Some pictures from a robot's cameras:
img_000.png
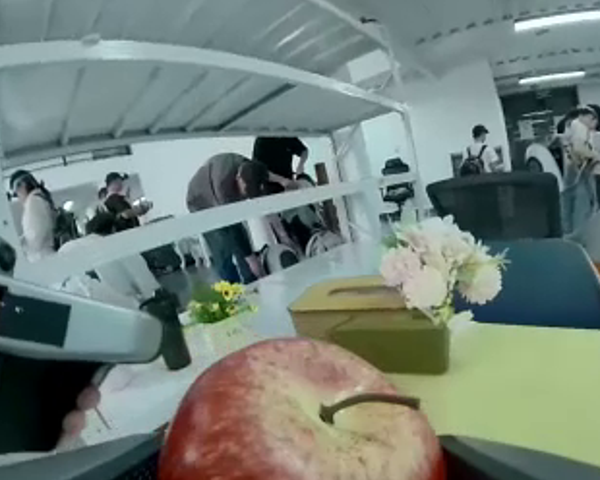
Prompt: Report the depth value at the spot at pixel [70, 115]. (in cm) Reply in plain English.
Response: Roughly 76.5cm.

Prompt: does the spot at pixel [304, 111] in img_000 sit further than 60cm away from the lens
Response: Yes.

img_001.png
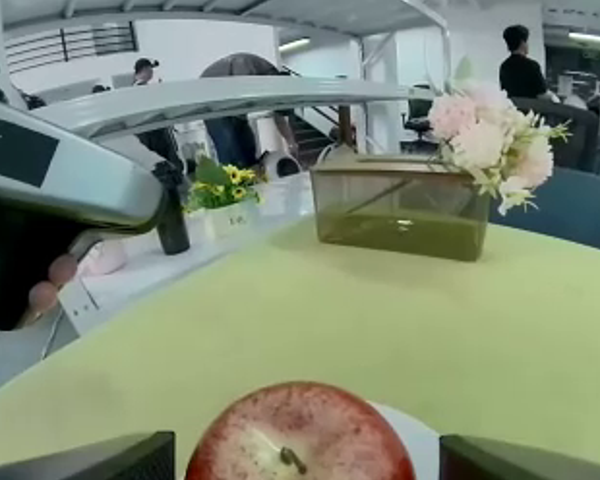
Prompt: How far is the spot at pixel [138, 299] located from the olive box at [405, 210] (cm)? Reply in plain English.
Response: It comes to 49.2cm.

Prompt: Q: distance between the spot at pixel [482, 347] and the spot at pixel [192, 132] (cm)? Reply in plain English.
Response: Looks like 572.2cm.

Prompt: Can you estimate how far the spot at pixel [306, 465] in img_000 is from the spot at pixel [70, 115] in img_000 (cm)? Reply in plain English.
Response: They're about 110.0cm apart.

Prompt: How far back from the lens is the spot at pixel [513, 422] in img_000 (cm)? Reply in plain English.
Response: That's 22.0cm.

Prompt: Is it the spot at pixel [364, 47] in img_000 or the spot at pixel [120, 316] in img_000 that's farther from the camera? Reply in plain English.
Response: That's the spot at pixel [364, 47] in img_000.

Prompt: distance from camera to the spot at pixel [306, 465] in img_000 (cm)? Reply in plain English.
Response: 5.3cm, roughly.

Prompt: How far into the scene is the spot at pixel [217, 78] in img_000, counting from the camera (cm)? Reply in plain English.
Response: Its depth is about 91.0cm.

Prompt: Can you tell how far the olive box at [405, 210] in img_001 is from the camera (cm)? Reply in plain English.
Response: It's about 33.4cm away.

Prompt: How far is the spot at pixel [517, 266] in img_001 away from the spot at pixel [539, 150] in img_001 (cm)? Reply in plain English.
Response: That's roughly 13.4cm.

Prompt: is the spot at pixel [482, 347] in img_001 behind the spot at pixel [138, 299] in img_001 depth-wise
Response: No.

